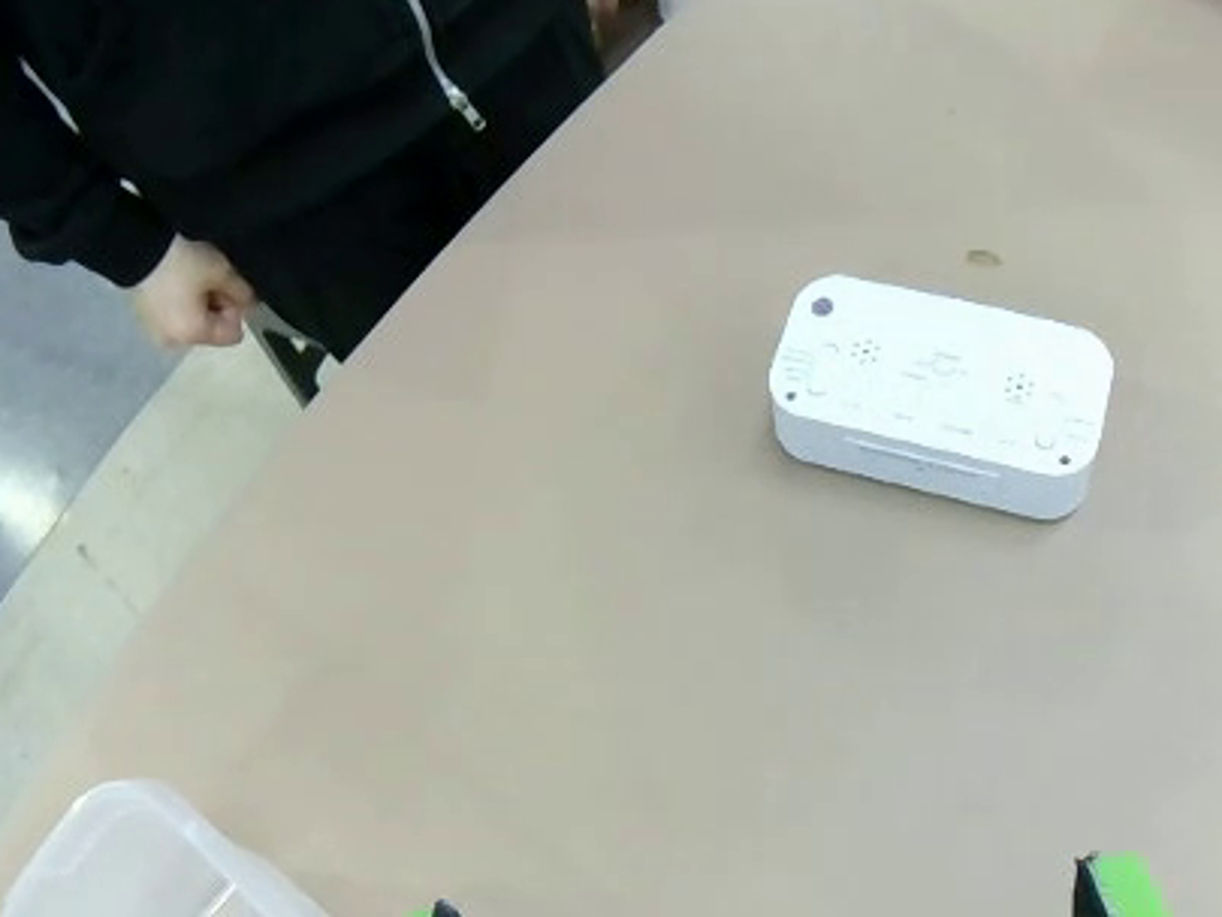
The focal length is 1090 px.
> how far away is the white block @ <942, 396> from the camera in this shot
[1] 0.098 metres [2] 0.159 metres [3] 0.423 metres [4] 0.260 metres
3
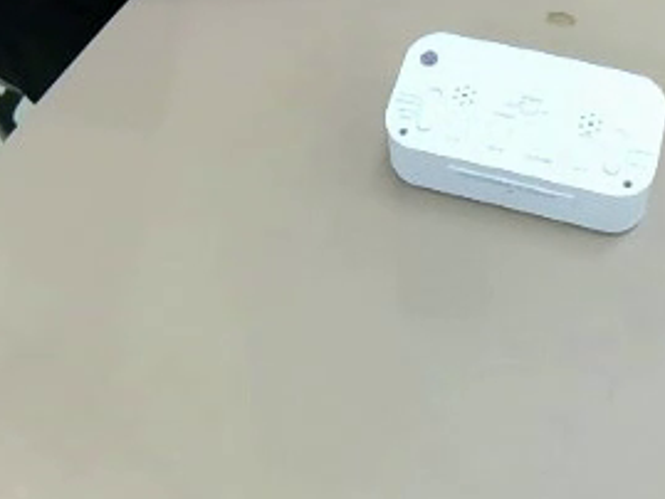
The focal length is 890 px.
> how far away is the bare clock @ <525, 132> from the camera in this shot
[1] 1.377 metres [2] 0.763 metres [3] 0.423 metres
3
